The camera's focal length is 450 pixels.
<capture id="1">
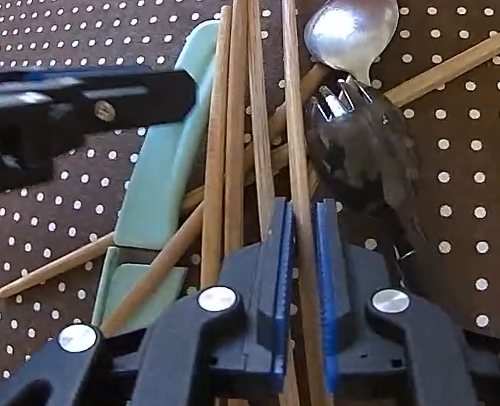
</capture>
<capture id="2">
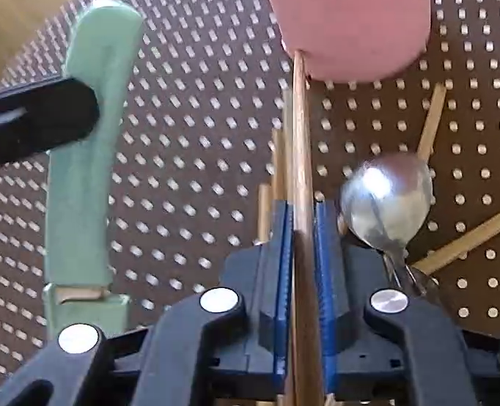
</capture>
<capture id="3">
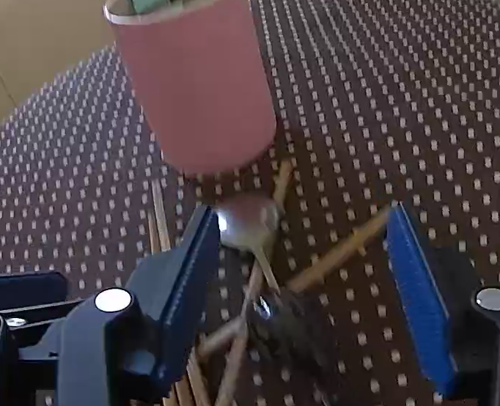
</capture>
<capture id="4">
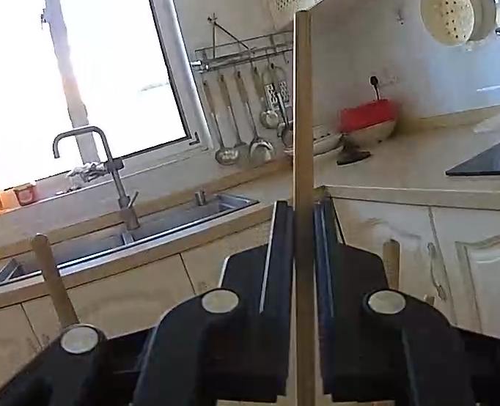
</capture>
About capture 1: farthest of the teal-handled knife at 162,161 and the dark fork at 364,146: The teal-handled knife.
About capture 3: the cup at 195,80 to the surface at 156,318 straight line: 17 centimetres.
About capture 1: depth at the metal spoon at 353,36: 14 centimetres.
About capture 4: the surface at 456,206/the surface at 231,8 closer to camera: The surface at 456,206.
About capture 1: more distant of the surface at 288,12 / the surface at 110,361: The surface at 288,12.
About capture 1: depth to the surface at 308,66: 16 centimetres.
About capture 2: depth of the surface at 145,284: 19 centimetres.
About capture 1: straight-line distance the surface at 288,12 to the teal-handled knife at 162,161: 7 centimetres.
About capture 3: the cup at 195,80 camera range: 23 centimetres.
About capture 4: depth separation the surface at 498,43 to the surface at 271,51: 61 centimetres.
